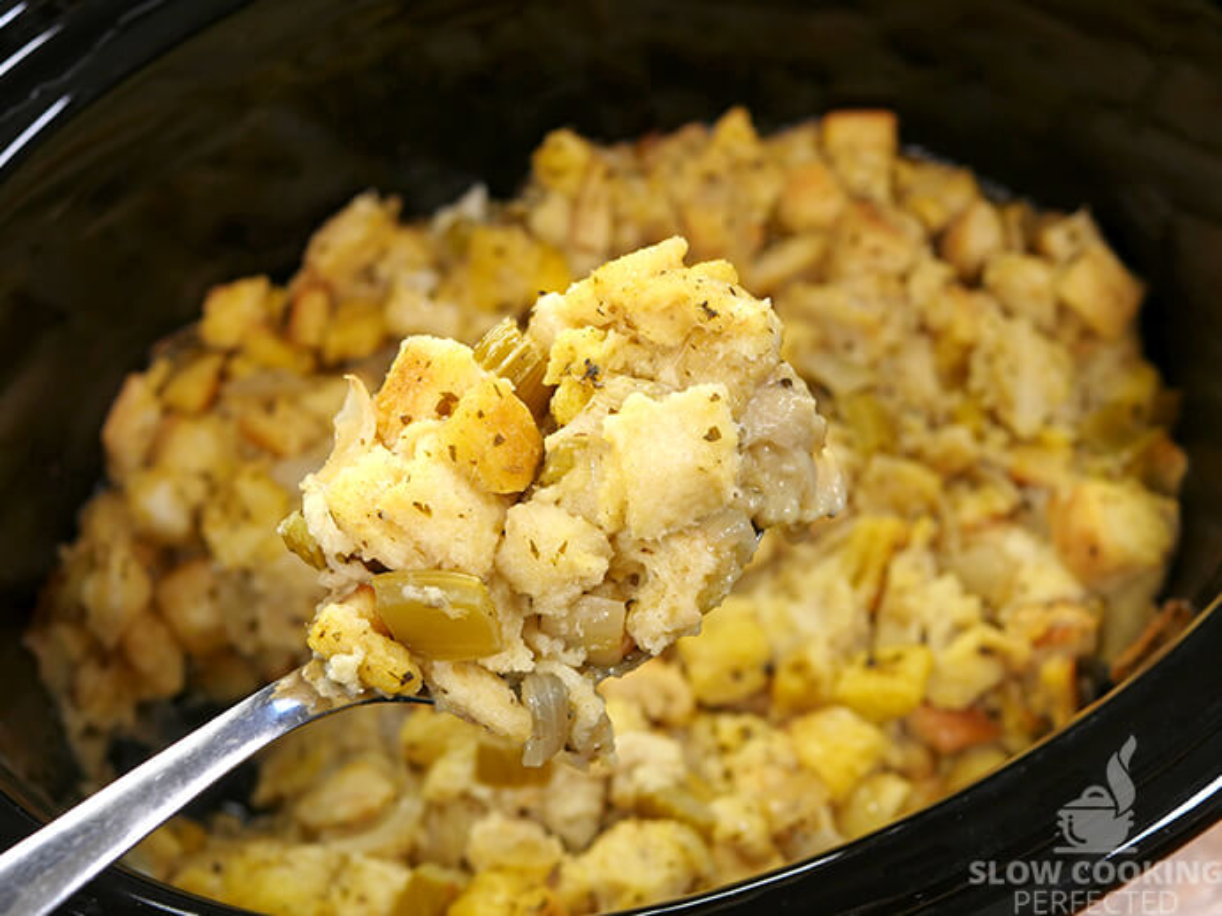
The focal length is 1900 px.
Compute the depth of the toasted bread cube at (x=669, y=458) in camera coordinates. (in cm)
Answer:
About 27.9 cm.
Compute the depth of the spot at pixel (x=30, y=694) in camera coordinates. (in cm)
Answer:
About 36.9 cm.
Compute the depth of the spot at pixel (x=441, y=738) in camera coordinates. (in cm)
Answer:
About 37.8 cm.
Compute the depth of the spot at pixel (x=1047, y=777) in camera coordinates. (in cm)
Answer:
About 28.5 cm.
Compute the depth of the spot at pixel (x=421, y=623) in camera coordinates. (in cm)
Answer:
About 28.0 cm.
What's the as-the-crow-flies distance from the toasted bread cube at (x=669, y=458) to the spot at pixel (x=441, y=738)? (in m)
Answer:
About 0.122 m.
